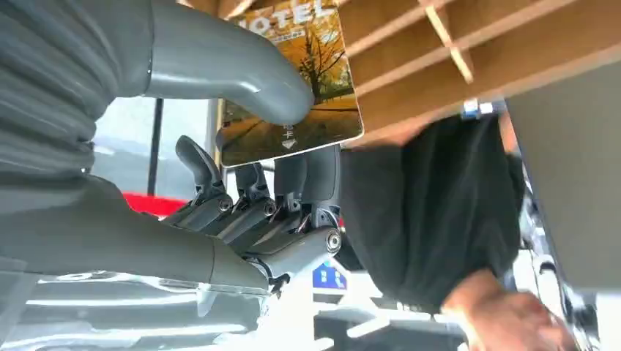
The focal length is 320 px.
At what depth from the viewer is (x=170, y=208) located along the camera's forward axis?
0.721 meters

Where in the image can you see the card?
[332, 73]
